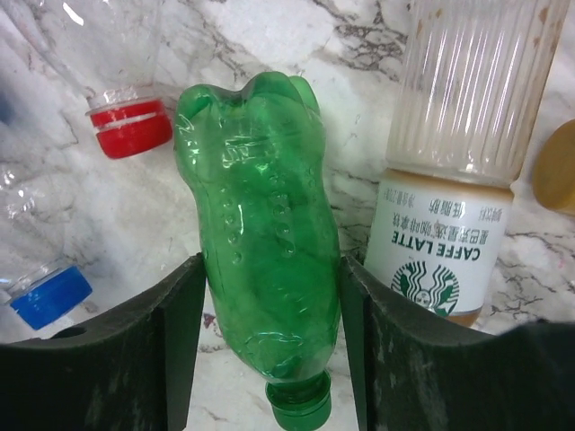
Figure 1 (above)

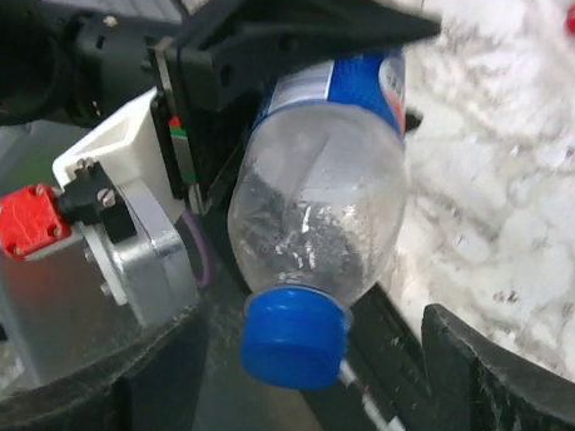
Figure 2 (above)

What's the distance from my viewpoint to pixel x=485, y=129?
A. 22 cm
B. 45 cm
B
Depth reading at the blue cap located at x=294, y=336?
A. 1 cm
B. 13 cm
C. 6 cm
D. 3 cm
B
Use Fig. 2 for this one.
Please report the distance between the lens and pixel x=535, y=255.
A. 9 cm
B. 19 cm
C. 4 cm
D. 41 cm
D
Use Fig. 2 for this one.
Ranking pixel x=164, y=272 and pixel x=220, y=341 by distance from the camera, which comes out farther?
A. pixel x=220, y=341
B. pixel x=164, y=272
A
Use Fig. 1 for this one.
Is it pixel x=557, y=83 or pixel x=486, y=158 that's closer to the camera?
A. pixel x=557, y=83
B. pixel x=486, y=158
B
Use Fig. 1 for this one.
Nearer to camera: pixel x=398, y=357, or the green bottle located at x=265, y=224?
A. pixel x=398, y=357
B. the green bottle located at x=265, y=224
A
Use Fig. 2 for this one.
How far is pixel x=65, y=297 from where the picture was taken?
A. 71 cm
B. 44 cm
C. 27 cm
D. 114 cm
A
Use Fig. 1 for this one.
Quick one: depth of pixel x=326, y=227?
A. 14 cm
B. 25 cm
A
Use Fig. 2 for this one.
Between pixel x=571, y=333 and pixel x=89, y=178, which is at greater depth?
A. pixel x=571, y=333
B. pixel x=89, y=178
A
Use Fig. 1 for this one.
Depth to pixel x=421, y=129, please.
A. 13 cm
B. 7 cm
A
